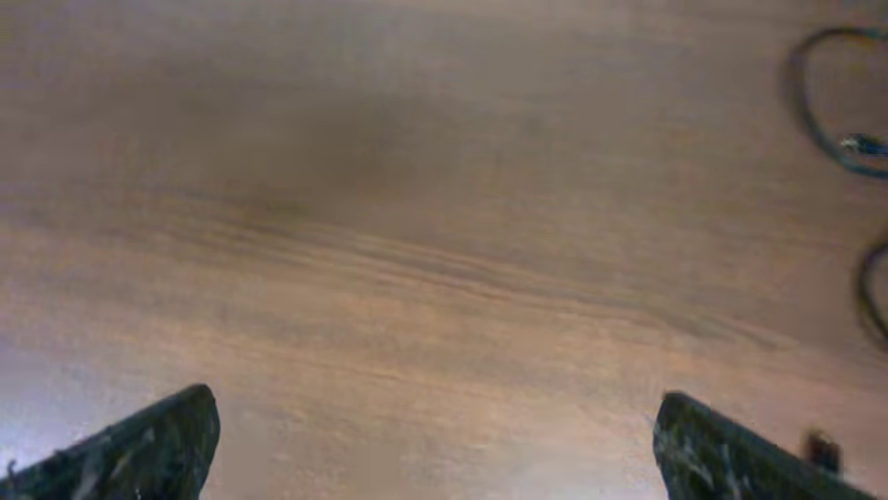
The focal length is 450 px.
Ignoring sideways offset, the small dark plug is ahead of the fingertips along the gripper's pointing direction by 15.3 cm.
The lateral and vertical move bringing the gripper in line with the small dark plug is 26.2 cm right and 18.1 cm down.
